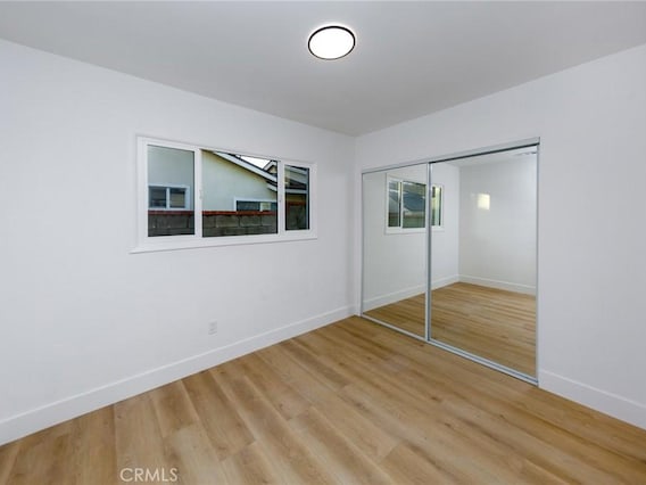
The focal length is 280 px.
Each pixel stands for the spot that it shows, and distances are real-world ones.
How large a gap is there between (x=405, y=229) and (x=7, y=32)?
154 inches

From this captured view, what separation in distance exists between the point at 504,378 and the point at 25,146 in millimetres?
3953

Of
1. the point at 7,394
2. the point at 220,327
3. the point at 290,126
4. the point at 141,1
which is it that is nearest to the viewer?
the point at 141,1

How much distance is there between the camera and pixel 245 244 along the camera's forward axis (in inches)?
108

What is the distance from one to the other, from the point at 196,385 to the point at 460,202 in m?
3.59

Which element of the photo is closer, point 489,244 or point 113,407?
point 113,407

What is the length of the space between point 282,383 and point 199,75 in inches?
101

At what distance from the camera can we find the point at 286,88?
7.67 ft

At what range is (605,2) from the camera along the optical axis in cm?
151

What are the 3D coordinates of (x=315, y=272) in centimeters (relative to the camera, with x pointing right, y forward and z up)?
(-11, 343, -38)

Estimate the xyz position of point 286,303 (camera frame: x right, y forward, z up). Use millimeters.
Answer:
(-436, 3120, -695)

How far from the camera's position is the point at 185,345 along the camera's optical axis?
2370 mm

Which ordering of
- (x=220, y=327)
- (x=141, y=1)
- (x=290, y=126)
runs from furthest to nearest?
(x=290, y=126) → (x=220, y=327) → (x=141, y=1)

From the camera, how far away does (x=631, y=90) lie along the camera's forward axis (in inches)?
75.5

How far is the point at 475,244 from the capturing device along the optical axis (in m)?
3.68

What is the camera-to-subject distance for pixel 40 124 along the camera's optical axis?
5.54 feet

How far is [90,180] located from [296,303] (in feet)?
7.31

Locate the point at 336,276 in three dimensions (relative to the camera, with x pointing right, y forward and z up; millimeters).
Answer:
(156, 3683, -448)

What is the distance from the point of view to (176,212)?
233cm

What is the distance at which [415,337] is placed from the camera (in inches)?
127

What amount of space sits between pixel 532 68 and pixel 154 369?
3759 mm

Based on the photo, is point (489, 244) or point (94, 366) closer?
point (94, 366)

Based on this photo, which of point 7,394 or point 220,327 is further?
point 220,327
